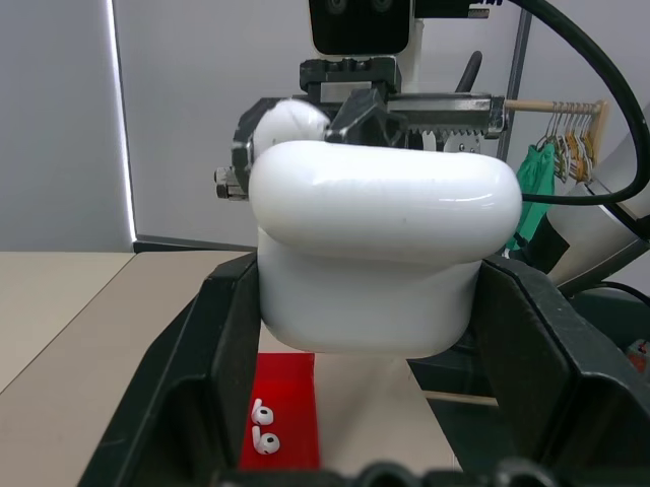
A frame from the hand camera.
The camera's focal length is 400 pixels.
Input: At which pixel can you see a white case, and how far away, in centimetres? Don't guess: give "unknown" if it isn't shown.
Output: (370, 259), 7.8 cm
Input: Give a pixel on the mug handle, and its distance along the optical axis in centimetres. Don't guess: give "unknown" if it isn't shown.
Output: unknown
